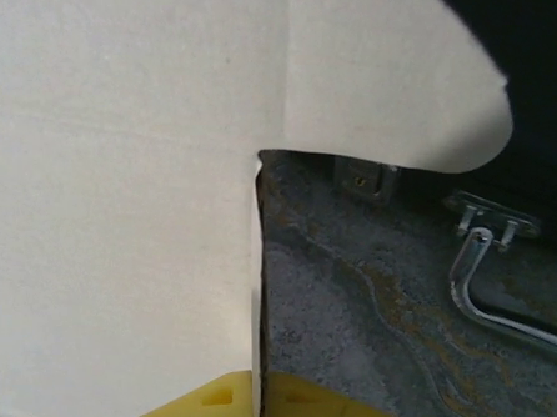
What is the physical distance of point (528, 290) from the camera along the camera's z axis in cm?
20.1

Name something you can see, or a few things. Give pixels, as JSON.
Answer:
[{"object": "card", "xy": [65, 165]}]

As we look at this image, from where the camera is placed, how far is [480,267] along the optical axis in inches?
8.12

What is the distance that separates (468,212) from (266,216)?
88mm

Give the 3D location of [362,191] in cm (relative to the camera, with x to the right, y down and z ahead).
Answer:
(3.5, -0.7, 20.6)

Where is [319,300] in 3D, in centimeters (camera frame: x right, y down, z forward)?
(1.7, 3.9, 20.8)

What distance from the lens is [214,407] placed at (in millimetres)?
76

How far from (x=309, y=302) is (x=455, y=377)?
0.063 metres

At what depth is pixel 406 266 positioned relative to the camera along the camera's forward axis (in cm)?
21.1

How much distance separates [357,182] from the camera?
202 millimetres

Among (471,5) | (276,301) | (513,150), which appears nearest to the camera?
(513,150)

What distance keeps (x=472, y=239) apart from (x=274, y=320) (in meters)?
0.085

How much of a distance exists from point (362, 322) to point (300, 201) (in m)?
0.062

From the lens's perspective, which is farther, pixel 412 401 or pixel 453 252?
pixel 453 252

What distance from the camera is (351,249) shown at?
8.52 inches

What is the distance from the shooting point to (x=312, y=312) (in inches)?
8.12

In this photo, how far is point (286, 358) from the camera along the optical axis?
0.654 feet
